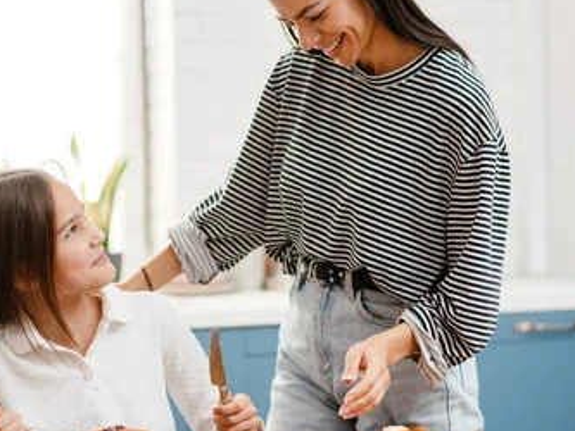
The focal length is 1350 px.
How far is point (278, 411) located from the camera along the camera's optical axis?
85.8 inches

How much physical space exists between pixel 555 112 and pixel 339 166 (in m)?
2.26

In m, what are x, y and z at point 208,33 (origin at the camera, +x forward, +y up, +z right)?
(3.76, 0.51, -0.22)

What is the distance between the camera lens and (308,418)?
2.14m

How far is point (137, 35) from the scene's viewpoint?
3866 mm

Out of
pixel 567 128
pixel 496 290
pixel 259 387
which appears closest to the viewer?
pixel 496 290

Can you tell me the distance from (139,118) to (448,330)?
2064 millimetres

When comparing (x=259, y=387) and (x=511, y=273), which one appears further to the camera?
(x=511, y=273)

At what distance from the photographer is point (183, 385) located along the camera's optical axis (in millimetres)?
2249

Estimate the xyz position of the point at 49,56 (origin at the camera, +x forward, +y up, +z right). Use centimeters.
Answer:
(380, 45, -67)

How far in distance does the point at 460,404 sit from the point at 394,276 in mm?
225

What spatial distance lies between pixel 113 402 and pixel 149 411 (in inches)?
2.8

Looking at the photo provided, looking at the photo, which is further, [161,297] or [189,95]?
[189,95]

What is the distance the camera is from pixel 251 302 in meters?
3.39

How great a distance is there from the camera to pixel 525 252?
4292 millimetres

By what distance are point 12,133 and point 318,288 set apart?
6.10 feet

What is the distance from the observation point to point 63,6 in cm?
382

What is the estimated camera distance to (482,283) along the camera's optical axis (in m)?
1.96

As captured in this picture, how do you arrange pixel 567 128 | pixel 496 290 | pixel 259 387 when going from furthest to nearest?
pixel 567 128 → pixel 259 387 → pixel 496 290

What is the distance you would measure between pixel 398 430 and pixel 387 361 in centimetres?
13

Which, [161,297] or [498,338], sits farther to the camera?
[498,338]

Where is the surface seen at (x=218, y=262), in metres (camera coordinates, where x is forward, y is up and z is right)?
(2.35, -0.08, -0.12)

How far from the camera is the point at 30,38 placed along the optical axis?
12.4 ft
